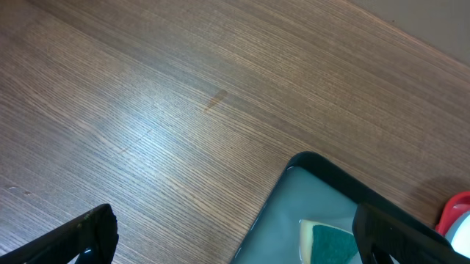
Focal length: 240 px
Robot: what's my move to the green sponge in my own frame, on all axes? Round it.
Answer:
Travel 4 inches right, 5 inches down and 3 inches forward.
